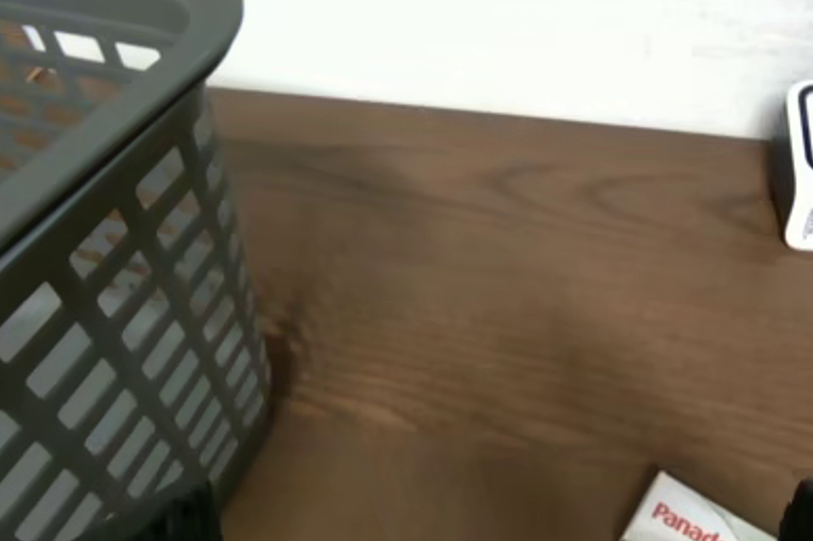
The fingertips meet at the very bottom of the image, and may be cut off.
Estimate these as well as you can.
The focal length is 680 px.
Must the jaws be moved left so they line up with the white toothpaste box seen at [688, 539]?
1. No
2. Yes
1. No

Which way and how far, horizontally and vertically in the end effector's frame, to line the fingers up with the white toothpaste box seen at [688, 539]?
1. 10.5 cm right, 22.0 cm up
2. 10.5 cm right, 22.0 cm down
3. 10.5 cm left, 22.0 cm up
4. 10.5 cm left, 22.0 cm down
2. 10.5 cm right, 22.0 cm down

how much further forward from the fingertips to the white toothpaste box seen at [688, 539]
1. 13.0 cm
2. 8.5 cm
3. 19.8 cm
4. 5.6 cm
3. 19.8 cm

